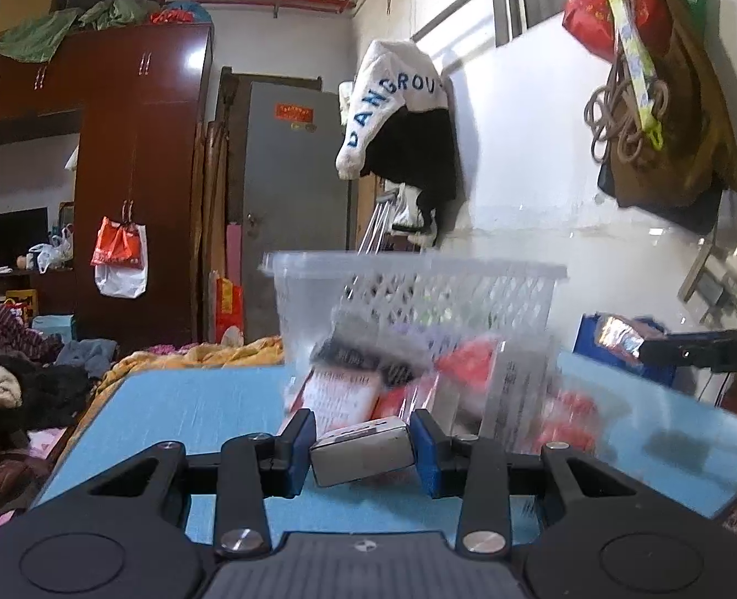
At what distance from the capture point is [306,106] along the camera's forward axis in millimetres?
2687

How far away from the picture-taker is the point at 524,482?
8.9 centimetres

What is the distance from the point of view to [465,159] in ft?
4.850

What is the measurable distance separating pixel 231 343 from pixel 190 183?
1.064 metres

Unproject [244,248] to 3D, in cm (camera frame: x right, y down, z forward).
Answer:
(-84.3, -35.6, 269.7)

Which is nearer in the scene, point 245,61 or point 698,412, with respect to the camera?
point 698,412

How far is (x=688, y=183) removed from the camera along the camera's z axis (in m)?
0.478

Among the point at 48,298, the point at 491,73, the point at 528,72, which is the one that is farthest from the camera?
the point at 48,298

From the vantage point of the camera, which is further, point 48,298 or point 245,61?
point 245,61

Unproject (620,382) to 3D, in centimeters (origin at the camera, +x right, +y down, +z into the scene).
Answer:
(29.9, 9.3, 41.2)

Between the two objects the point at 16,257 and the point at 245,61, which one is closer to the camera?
the point at 16,257

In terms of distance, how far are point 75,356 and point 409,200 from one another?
1.389 meters

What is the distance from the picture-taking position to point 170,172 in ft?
7.130

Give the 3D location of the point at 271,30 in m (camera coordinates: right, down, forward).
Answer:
(-0.748, -2.150, 2.680)

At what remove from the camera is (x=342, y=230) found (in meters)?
2.936

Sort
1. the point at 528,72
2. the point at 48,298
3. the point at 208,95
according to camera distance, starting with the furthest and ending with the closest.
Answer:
1. the point at 208,95
2. the point at 48,298
3. the point at 528,72

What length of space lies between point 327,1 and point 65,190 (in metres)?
2.454

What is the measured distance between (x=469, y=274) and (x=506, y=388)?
12.4 centimetres

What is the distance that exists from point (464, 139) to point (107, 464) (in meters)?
1.558

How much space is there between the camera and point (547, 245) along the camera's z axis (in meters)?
1.080

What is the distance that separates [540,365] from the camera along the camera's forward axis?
0.226 metres

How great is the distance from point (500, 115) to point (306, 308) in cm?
124.5

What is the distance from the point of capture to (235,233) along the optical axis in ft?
8.831
